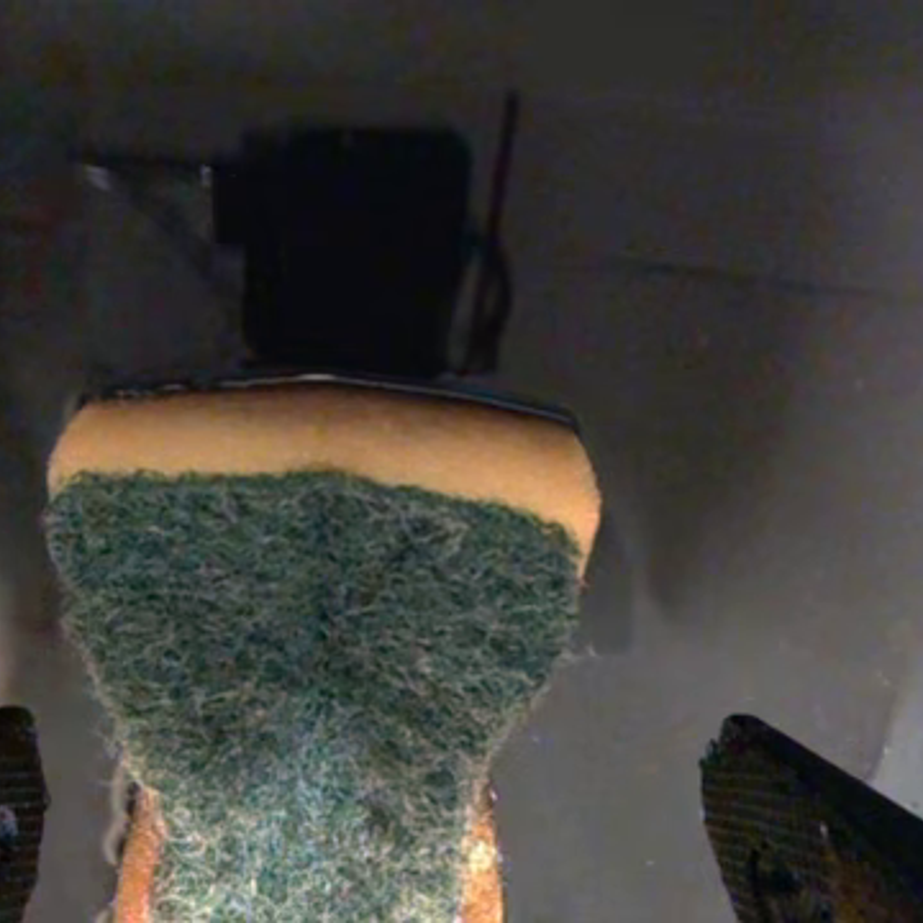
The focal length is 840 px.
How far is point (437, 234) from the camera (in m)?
0.095
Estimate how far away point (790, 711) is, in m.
0.116
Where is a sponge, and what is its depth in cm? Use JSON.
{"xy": [321, 539], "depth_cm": 8.1}
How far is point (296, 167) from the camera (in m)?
0.092
